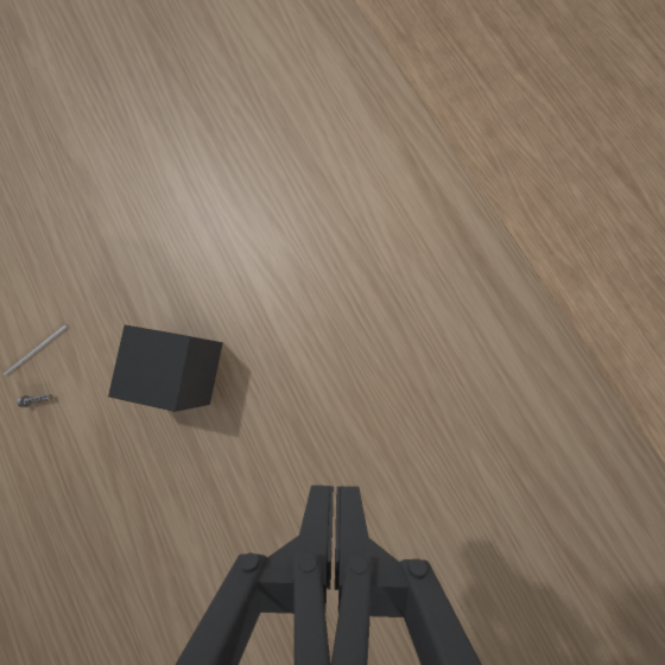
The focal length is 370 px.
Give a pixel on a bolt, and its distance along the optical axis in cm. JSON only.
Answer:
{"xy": [30, 400], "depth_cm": 28.8}

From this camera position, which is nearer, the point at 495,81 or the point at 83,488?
the point at 83,488

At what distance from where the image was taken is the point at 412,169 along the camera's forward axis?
0.883 ft

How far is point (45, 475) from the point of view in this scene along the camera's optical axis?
0.944 ft

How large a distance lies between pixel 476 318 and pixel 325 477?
0.151 m

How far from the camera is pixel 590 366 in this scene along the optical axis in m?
0.239

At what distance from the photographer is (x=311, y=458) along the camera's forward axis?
259mm

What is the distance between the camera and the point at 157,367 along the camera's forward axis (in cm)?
23.2

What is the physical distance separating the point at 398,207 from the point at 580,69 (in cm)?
124.0

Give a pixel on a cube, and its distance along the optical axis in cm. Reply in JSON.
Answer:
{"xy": [164, 369], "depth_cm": 23.1}

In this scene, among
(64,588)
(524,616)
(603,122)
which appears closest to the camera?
(524,616)

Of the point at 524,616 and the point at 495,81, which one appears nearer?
the point at 524,616

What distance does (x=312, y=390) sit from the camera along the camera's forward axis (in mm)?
264

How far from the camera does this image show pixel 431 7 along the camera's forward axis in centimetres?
115.3

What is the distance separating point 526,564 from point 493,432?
0.272ft

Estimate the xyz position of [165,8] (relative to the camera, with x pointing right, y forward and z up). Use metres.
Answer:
(-0.142, 0.315, 0.276)

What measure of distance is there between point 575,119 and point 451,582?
1283mm

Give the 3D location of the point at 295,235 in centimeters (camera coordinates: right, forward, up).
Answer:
(-2.8, 27.7, 7.3)

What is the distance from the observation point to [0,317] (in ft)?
1.011
